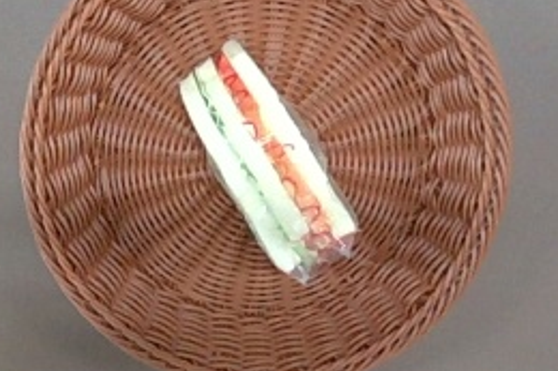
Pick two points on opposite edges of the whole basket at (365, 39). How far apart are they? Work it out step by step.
Actual span ≈ 28.8 cm
Opposite edges: (22, 147), (509, 147)
Apparent span = 509 - 22 = 487 px
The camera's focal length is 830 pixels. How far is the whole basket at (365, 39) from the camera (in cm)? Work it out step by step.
Depth = focal length × actual span / apparent span = 830 × 28.8 / 487 = 49.1 cm
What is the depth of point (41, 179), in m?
0.504
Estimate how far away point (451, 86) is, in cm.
49.9
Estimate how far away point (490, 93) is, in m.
0.478
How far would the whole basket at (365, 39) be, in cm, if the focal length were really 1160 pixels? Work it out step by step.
Depth = focal length × actual span / apparent span = 1160 × 28.8 / 487 = 68.6 cm
